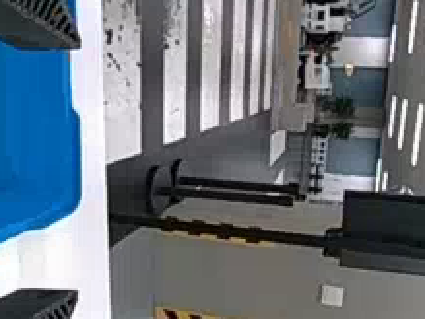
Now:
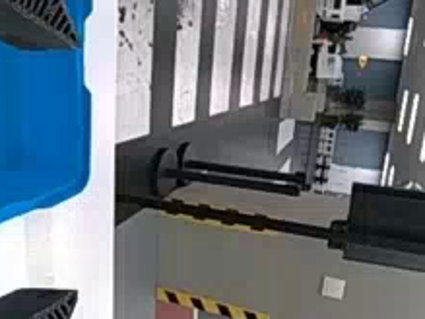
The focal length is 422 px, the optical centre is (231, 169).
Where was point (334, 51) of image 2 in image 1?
[321, 61]
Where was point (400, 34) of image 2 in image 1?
[384, 41]
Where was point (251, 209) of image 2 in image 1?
[245, 222]
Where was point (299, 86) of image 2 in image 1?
[288, 98]
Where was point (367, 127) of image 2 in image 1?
[358, 135]
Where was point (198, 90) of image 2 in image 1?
[188, 107]
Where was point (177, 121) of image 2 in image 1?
[168, 139]
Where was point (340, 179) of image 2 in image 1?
[334, 188]
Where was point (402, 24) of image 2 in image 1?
[386, 32]
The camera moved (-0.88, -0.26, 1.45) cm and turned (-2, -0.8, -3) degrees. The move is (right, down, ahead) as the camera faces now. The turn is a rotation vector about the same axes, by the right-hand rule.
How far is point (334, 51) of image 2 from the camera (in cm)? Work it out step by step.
Same point in image 1: (321, 61)
Lens distortion: small
With the camera's turn undone = (321, 61) rotated by (2, 0.8, 3) degrees = (334, 50)
Disparity in y = 50 − 51 = -1 px, too small to triangulate
Depth by eye ≈ 940.9 cm
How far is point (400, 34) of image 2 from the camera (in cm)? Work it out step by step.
Same point in image 1: (384, 41)
Lens distortion: small
With the camera's turn undone = (384, 41) rotated by (2, 0.8, 3) degrees = (399, 33)
Disparity in x = 399 − 400 = -1 px, too small to triangulate
Depth by eye ≈ 1144.4 cm
